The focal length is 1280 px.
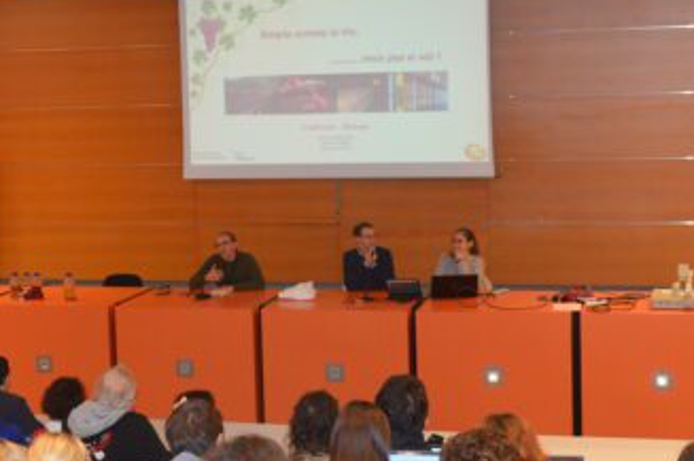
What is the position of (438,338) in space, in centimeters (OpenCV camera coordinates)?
(56, 67, 800)

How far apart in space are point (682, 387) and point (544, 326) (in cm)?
88

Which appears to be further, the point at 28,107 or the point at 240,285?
the point at 28,107

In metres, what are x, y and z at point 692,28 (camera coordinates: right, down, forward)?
(2.70, -1.58, 10.09)

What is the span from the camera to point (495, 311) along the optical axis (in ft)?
26.0

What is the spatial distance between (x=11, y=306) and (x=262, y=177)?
9.19 feet

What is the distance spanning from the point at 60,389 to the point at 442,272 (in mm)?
3597

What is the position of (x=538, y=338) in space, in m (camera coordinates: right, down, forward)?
(1.16, 0.66, 7.86)

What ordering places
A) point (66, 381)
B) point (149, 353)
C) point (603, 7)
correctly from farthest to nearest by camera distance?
point (603, 7) > point (149, 353) > point (66, 381)

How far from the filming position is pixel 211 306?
844cm

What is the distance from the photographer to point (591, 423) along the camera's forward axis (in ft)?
25.9

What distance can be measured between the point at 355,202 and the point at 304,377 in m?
2.82

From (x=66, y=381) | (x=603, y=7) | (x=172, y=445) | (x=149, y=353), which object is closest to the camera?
(x=172, y=445)

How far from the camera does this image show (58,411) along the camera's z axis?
5887 millimetres

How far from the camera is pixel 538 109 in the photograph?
413 inches

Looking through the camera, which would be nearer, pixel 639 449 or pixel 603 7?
pixel 639 449

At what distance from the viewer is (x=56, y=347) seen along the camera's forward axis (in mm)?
8630

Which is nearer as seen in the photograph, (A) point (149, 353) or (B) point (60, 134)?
(A) point (149, 353)

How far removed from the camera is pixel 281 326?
828cm

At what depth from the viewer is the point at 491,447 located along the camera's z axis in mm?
3113

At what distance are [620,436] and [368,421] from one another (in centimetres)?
408

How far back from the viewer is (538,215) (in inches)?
415

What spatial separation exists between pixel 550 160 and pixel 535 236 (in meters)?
0.64
